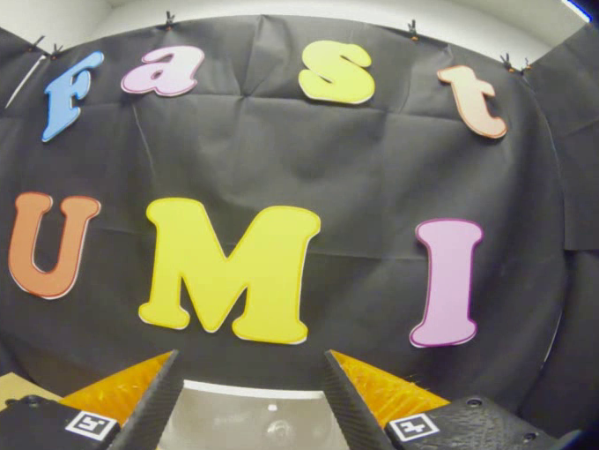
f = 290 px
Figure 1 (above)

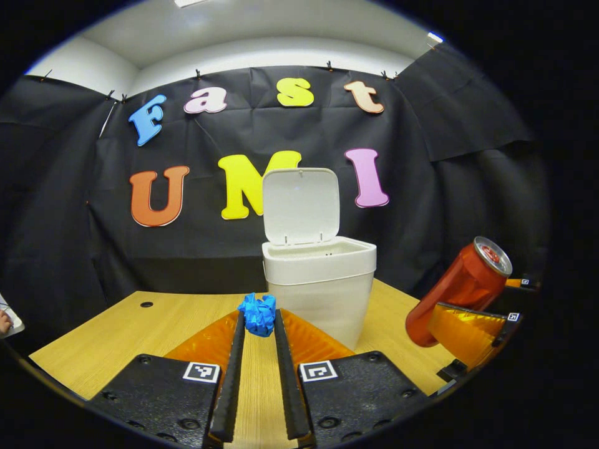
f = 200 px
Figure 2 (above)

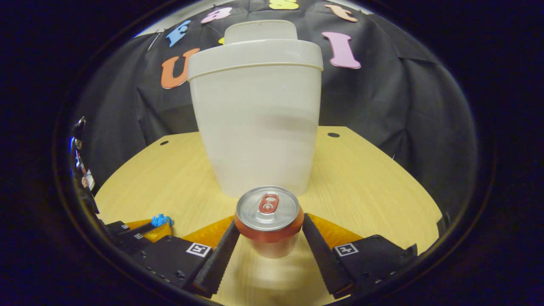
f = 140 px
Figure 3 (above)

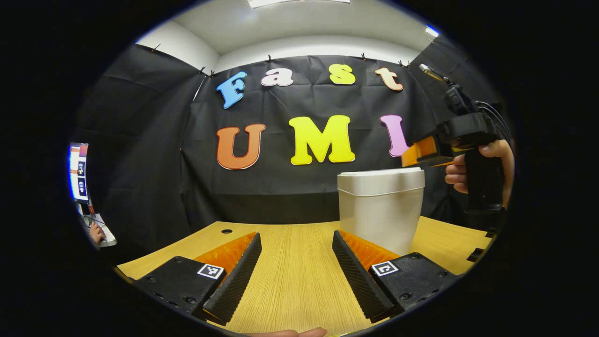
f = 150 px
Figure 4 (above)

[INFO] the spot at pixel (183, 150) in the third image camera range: 45.6 cm
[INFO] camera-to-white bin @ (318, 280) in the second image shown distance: 26.8 cm
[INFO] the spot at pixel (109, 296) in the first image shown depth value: 48.1 cm
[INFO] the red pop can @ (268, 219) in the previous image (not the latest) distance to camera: 10.7 cm
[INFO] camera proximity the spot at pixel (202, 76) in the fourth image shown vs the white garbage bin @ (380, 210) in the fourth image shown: the white garbage bin @ (380, 210) in the fourth image shown
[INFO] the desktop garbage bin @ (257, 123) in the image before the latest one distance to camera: 17.3 cm
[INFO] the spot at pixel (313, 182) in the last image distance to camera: 69.3 cm
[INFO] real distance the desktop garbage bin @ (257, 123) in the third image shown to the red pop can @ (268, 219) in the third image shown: 13.2 cm
